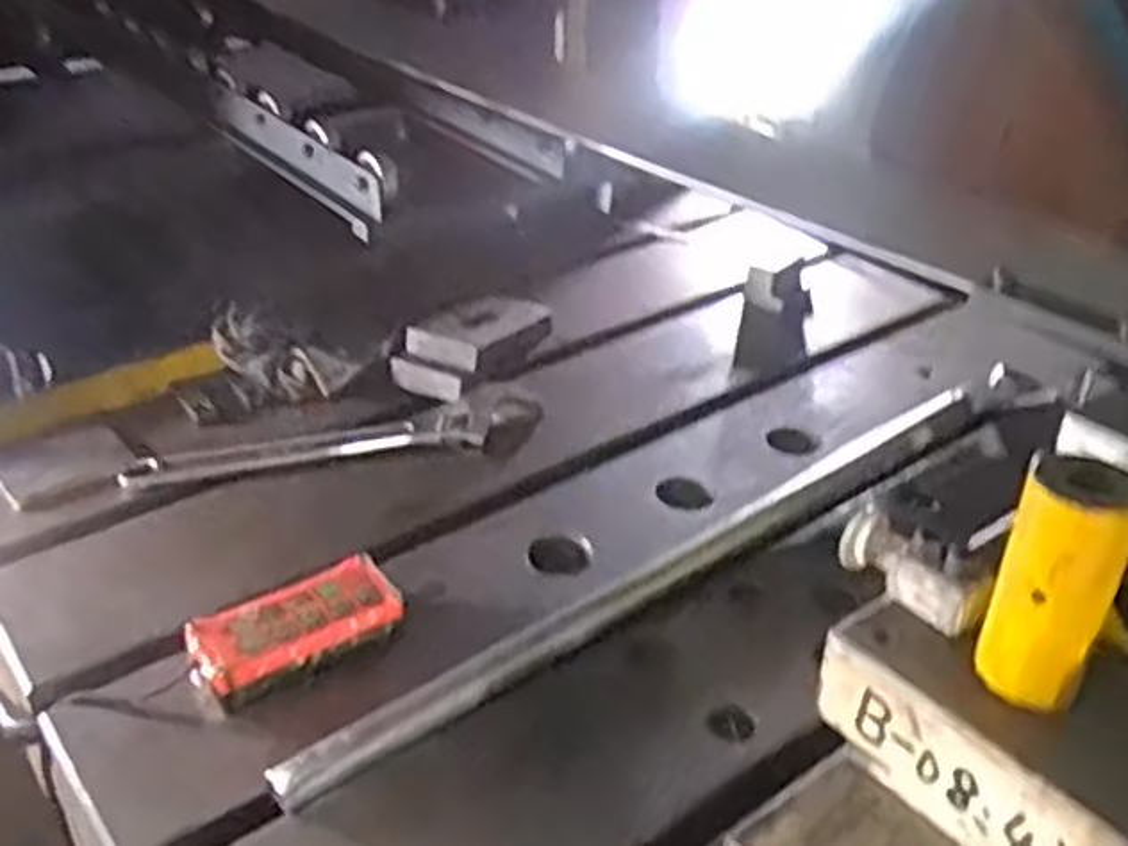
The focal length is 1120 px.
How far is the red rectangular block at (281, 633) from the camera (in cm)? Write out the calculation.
Edge pixels: (190, 682), (395, 584)
True size: about 18.3 cm
Apparent size = sqrt((395 - 190)^2 + (682 - 584)^2) = 227 px
Depth = focal length * true size / apparent size = 1120 * 18.3 / 227 = 90.3 cm
